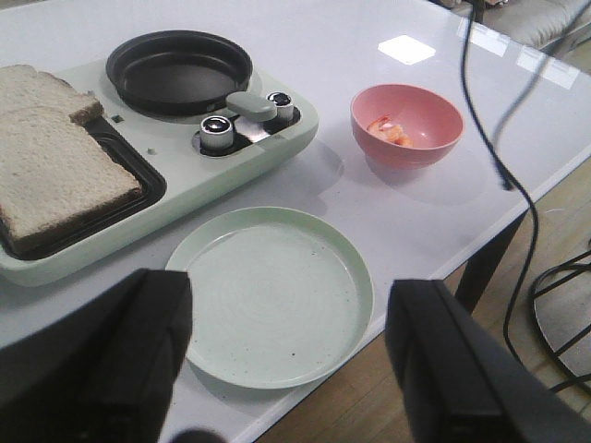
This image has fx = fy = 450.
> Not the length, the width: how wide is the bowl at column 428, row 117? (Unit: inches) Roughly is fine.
Approx. 5 inches.
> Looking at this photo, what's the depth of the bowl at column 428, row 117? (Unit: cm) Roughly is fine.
Approx. 58 centimetres.
